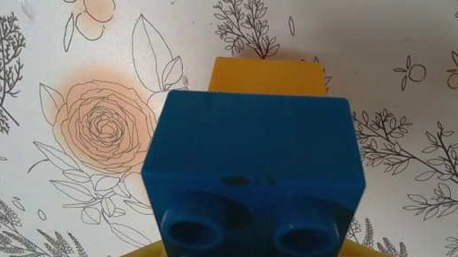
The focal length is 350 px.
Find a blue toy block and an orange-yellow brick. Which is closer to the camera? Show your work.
Blue toy block: pixel (254, 140), depth ≈ 5.9 cm
Orange-yellow brick: pixel (268, 75), depth ≈ 8.7 cm
Comparison: 5.9 < 8.7
Closer to the camera: blue toy block
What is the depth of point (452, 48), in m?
0.110
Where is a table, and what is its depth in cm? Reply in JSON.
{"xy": [419, 14], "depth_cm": 10.7}
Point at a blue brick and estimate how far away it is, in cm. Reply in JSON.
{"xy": [254, 210], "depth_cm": 5.8}
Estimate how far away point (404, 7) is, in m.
0.106
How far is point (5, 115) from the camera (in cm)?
13.1
